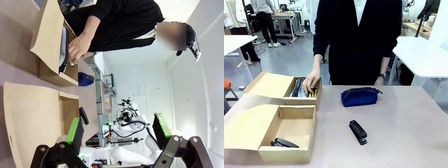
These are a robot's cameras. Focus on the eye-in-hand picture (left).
**Question:** Depth of the boxes @ column 31, row 115 from the viewer?
**Answer:** 0.8 ft

**Question:** Guess how far pixel column 162, row 93 is from the lens.
**Answer:** 10.1 ft

**Question:** How far away does pixel column 196, row 141 sit from the point where this was shot?
**Answer:** 0.3 ft

**Question:** I'd like the distance from the camera to pixel column 139, row 28.
**Answer:** 2.2 ft

**Question:** Let me know the depth of pixel column 158, row 64.
**Answer:** 10.9 ft

**Question:** Along the viewing direction, how far away is pixel column 121, row 85?
**Answer:** 10.7 ft

**Question:** For my depth test, please say which of pixel column 168, row 58 and pixel column 53, row 111 is the farther object.
**Answer:** Pixel column 168, row 58

**Question:** Not the pixel distance, the real one: how far is the boxes @ column 31, row 115 from pixel column 53, row 111?
**Answer:** 0.3 ft

